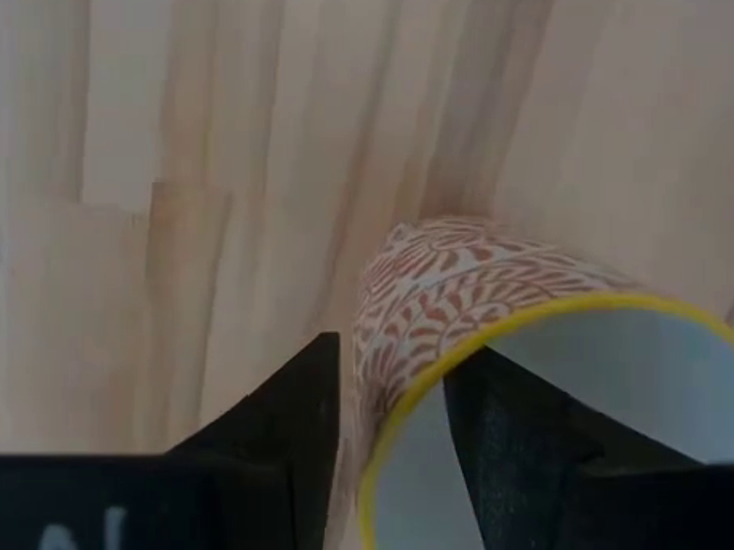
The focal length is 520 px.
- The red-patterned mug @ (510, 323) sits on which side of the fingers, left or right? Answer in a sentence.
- With the gripper as reference, the red-patterned mug @ (510, 323) sits to the right.
